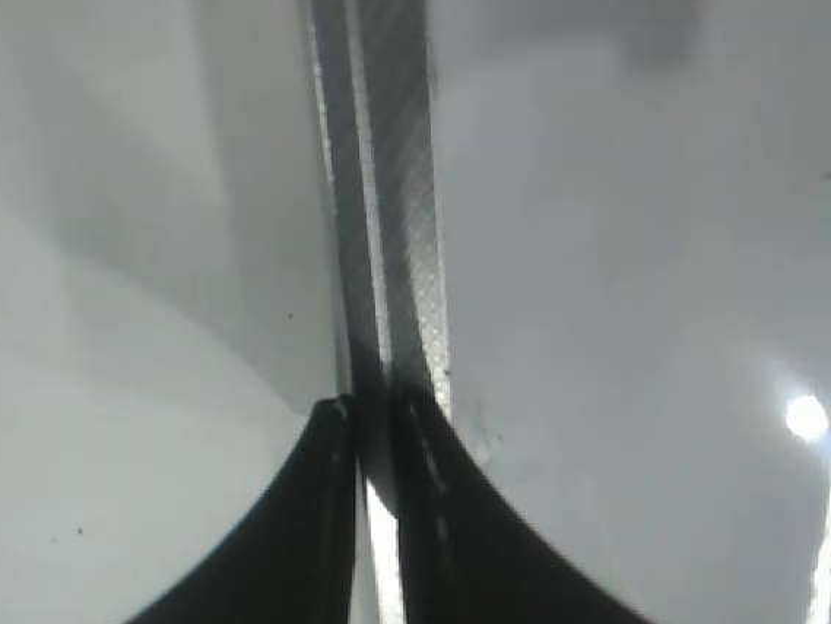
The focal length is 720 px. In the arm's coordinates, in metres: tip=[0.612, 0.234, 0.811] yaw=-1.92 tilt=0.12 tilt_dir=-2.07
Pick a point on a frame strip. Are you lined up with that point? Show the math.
Frame strip: at (393, 157)
Where the gripper would land: (367, 414)
Gap right in the image ≈ 0.004 m
Gap up in the image ≈ 0.050 m
Image right, in the arm's axes = (cos(yaw), sin(yaw)) = (cos(-1.92), sin(-1.92)) = (-0.342, -0.940)
Image up, in the arm's axes = (-sin(yaw), cos(yaw)) = (0.940, -0.342)
Move = gap right × image right + gap up × image up = 0.004 × (-0.342, -0.940) + 0.050 × (0.940, -0.342) = (0.046, -0.021) m
Goal = tip + move = (0.612, 0.234) + (0.046, -0.021) = (0.658, 0.213) m
Distance to move = √(0.046² + (-0.021)²) = 0.051 m
Lined up (within 0.02 m)? 0.051 ≥ 0.02, so no
